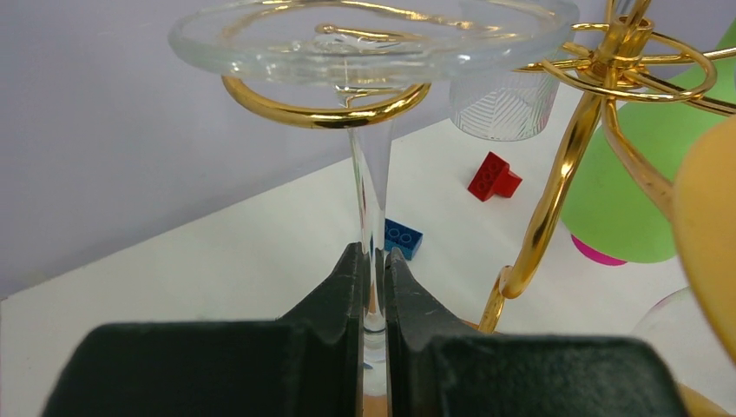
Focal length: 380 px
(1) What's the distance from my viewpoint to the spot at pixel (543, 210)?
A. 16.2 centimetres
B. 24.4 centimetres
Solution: A
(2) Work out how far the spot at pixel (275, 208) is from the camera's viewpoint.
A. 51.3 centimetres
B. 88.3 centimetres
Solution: A
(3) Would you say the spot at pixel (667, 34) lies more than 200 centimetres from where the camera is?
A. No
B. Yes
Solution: A
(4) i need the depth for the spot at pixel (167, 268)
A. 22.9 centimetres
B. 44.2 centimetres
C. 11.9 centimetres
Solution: B
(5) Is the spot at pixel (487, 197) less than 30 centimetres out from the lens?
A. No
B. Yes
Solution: A
